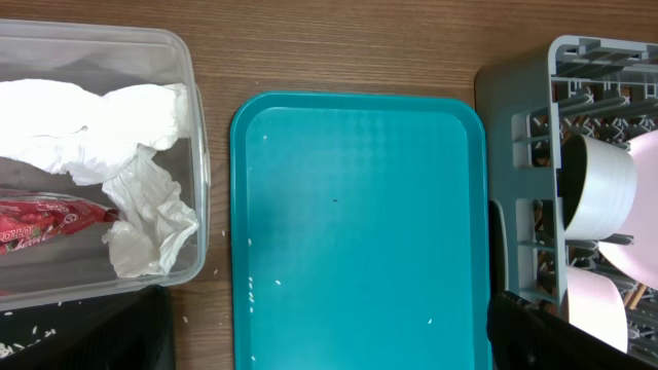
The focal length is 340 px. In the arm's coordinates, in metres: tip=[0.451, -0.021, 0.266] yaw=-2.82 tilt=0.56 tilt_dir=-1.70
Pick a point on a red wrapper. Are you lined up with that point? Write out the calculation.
Red wrapper: at (39, 215)
Where the gripper would land: (260, 227)
Gap right in the image: about -0.165 m
Gap up in the image: about 0.016 m
Image right, in the arm's axes = (cos(yaw), sin(yaw)) = (cos(-2.82), sin(-2.82)) = (-0.949, -0.316)
Image up, in the arm's axes = (-sin(yaw), cos(yaw)) = (0.316, -0.949)
Move = gap right * image right + gap up * image up = -0.165 * (-0.949, -0.316) + 0.016 * (0.316, -0.949) = (0.162, 0.037) m
New position = tip + move = (0.451, -0.021) + (0.162, 0.037) = (0.613, 0.016) m
Distance to move = sqrt(0.162^2 + 0.037^2) = 0.166 m
Lined up (within 0.02 m)? 0.166 >= 0.02, so no
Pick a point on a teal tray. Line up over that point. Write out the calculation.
Teal tray: at (360, 250)
Where the gripper would land: (260, 227)
Gap right in the image: about 0.113 m
Gap up in the image: about -0.027 m
Image right, in the arm's axes = (cos(yaw), sin(yaw)) = (cos(-2.82), sin(-2.82)) = (-0.949, -0.316)
Image up, in the arm's axes = (-sin(yaw), cos(yaw)) = (0.316, -0.949)
Move = gap right * image right + gap up * image up = 0.113 * (-0.949, -0.316) + (-0.027) * (0.316, -0.949) = (-0.116, -0.010) m
New position = tip + move = (0.451, -0.021) + (-0.116, -0.010) = (0.335, -0.031) m
Distance to move = sqrt((-0.116)^2 + (-0.010)^2) = 0.116 m
Lined up before moving (within 0.02 m)? 0.116 >= 0.02, so no
